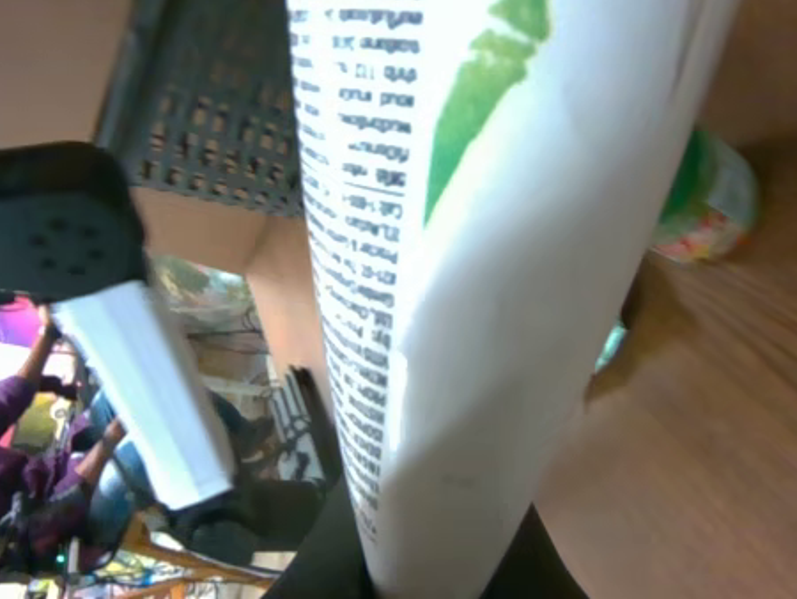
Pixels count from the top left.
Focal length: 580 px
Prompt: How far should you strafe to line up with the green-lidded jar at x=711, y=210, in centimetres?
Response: 14.2 centimetres to the right

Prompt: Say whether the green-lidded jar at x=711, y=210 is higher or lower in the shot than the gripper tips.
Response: higher

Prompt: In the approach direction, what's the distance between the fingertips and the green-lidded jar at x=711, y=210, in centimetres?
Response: 20.0 centimetres

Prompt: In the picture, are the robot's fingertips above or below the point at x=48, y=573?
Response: above

